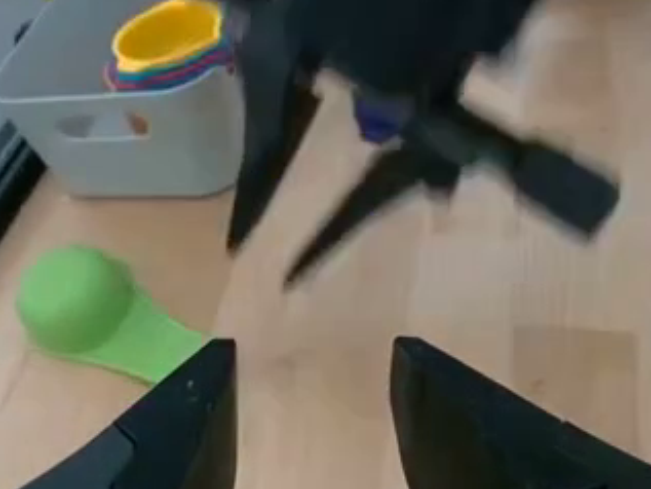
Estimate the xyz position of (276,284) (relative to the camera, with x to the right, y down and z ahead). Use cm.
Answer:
(-2.6, 2.0, 33.8)

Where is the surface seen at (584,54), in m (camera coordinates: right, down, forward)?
(0.152, -0.113, 0.416)

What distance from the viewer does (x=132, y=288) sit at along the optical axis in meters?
0.34

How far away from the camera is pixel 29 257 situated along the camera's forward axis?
0.38 metres

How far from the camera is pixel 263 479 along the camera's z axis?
0.889 feet

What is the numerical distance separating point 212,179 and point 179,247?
4.4 cm

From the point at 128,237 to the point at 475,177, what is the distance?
196mm

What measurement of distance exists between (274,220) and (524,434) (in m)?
0.30

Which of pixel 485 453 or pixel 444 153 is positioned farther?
pixel 444 153

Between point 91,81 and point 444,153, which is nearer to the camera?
point 444,153

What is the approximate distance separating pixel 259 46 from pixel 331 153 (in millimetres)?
172

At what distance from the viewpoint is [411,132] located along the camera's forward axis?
0.770 feet

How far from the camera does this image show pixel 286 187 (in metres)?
0.38

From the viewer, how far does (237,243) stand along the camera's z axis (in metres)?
0.27

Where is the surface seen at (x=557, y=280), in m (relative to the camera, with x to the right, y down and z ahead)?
(0.104, 0.017, 0.314)

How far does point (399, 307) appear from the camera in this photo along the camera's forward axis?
31.7cm

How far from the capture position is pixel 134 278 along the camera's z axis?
1.164ft

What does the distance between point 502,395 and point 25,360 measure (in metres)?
0.31

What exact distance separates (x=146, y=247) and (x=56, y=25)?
163 mm

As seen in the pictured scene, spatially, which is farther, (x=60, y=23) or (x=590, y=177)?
(x=60, y=23)

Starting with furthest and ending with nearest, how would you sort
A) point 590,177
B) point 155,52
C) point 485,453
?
point 155,52, point 590,177, point 485,453

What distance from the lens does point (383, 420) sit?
11.08 inches

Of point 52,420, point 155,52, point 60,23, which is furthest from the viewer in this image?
point 60,23
